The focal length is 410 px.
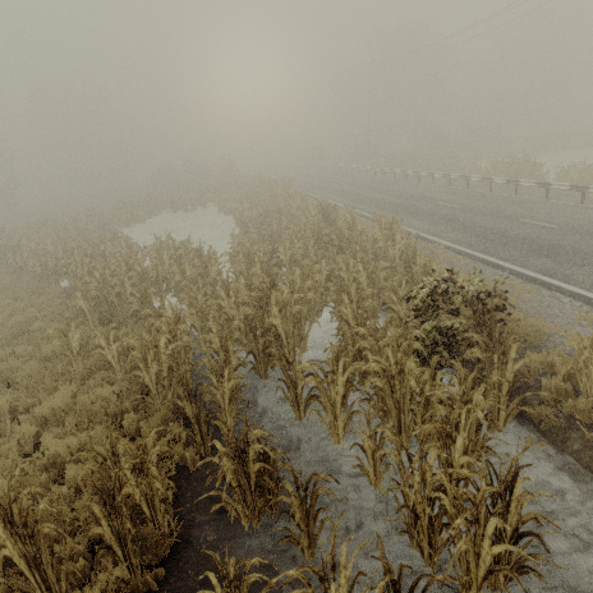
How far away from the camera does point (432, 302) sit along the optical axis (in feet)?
23.6

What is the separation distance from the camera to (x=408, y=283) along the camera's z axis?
9899 mm

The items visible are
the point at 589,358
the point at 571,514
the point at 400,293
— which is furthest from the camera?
the point at 400,293

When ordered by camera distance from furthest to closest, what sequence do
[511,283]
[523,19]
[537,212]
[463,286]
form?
[523,19] → [537,212] → [511,283] → [463,286]

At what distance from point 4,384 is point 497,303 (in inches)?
427

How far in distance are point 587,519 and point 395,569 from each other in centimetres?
244

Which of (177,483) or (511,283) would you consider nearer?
(177,483)

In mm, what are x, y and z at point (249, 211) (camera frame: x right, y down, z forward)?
(-2756, -5211, 24324)

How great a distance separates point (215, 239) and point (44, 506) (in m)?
21.9

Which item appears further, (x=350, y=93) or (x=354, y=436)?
(x=350, y=93)

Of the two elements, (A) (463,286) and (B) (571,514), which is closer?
(B) (571,514)

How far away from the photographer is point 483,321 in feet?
22.8

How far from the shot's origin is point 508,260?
39.9ft

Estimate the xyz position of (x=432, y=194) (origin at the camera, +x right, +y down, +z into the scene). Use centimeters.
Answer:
(798, -602, 2328)

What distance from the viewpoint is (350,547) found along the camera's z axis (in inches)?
206

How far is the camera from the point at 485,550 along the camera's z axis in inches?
149

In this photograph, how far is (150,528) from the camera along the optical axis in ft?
16.7

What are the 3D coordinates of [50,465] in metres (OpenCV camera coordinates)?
(-4.08, 2.78, 7.15)
